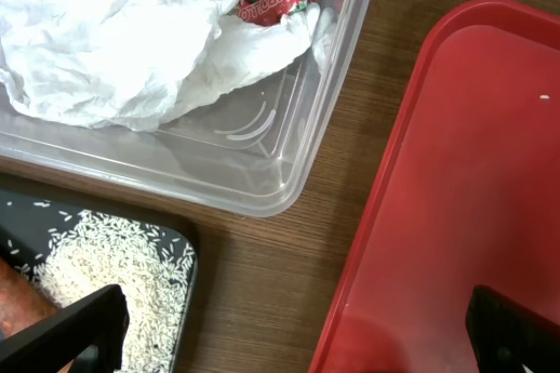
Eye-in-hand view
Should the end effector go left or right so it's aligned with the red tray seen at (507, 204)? right
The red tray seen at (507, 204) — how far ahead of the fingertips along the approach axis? around 6.5 in
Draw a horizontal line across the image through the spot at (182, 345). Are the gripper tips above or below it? above
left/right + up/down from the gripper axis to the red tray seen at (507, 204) 6.4 in right / 2.6 in down
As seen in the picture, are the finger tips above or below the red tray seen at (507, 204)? below
